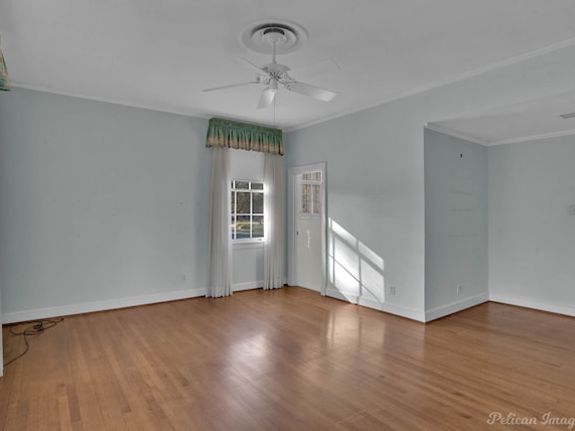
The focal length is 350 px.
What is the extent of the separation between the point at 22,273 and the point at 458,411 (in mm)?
4744

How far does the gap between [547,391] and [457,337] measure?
1140mm

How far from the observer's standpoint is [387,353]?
3379 millimetres

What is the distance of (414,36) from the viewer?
3047 millimetres

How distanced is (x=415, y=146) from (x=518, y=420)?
3.02 m

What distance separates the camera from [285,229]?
6537mm

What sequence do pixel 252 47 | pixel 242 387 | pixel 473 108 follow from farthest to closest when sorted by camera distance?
pixel 473 108, pixel 252 47, pixel 242 387

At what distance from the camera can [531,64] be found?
340 centimetres

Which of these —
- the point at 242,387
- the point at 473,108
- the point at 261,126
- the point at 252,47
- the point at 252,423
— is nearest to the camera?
the point at 252,423

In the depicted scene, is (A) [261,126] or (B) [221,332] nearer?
(B) [221,332]

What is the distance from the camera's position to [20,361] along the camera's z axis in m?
3.09

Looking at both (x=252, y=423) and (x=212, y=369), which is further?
(x=212, y=369)

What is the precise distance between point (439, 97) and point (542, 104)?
3.26 ft

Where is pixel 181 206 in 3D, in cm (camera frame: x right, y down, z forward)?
(-163, -13, 532)

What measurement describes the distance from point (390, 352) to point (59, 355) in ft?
10.3

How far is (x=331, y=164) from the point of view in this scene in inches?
220

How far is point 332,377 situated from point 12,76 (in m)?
4.64

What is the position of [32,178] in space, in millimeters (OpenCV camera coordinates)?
(-3142, -453, 4213)

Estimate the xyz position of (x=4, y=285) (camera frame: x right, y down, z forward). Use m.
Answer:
(-3.35, 0.83, 4.04)

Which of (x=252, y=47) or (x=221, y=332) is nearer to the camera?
(x=252, y=47)

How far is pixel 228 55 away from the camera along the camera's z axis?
133 inches

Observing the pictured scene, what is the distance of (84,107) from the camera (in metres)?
4.53

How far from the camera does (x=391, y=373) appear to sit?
117 inches
